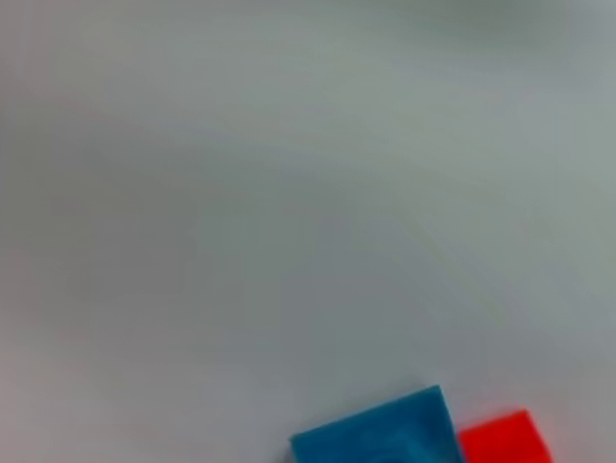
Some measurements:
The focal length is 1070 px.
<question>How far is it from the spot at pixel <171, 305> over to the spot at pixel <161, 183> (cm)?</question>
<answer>2.6</answer>
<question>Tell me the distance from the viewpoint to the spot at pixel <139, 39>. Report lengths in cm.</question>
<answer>23.9</answer>
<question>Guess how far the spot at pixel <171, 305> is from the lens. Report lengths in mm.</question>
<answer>229</answer>
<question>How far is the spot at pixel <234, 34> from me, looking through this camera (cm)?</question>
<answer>23.8</answer>
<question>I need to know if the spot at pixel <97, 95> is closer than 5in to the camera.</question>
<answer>no</answer>
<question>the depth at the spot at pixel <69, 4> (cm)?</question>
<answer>24.1</answer>
